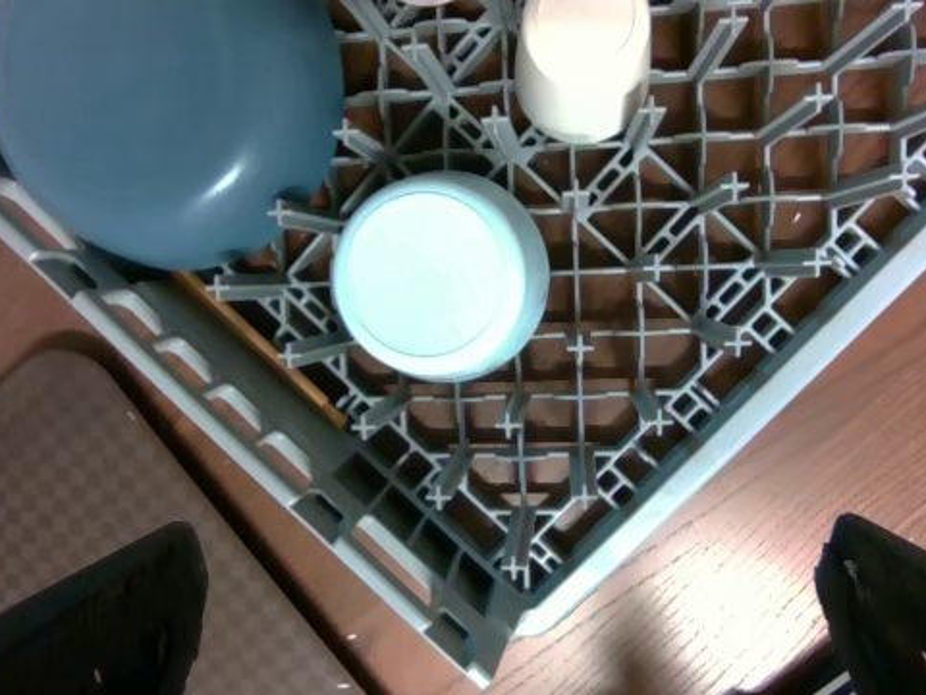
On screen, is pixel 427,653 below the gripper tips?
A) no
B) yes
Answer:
B)
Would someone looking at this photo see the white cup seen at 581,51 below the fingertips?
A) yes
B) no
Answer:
B)
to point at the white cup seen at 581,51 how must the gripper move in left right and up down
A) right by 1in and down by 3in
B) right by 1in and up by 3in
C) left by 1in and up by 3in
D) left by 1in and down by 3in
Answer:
B)
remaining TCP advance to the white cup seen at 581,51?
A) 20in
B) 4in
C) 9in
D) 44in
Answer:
C)
